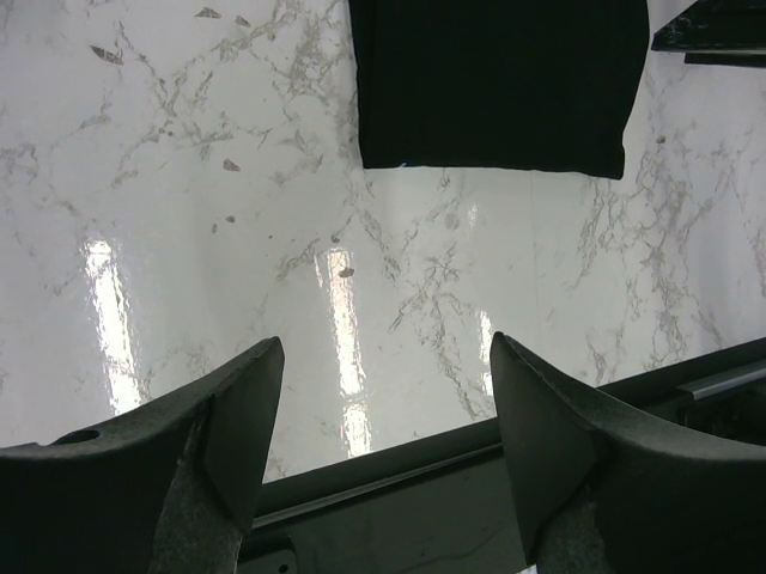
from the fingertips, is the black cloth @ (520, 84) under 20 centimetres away no
